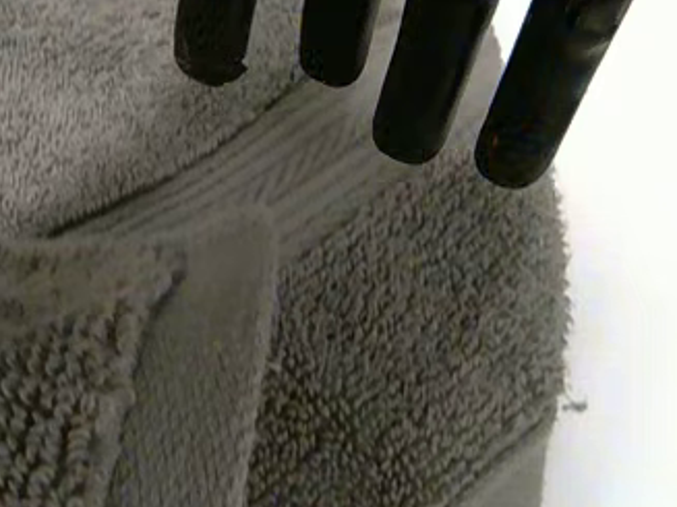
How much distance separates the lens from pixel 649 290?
9.14 inches

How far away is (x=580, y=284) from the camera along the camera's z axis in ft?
0.728

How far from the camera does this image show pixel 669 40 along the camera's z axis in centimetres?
35.7

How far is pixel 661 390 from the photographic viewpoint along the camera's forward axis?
20.8 cm

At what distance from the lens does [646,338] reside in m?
0.218

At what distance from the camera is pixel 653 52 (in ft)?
1.122

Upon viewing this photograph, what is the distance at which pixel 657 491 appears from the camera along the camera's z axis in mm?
186
